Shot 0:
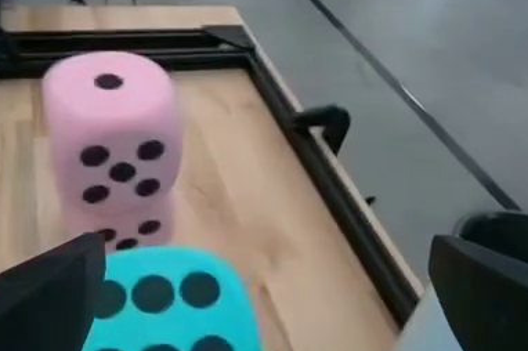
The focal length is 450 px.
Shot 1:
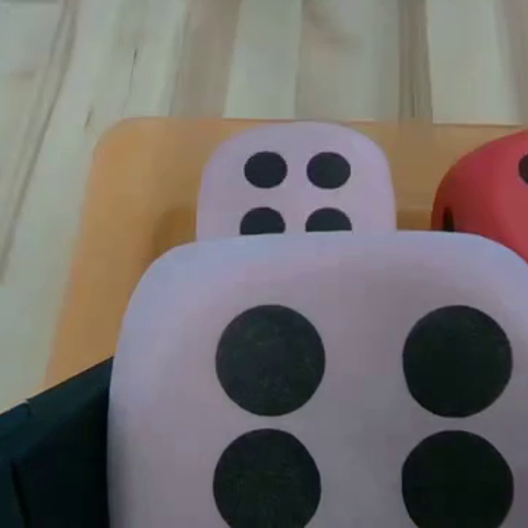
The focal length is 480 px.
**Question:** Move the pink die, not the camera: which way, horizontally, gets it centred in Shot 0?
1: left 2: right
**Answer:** 2

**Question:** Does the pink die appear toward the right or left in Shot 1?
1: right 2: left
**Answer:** 1

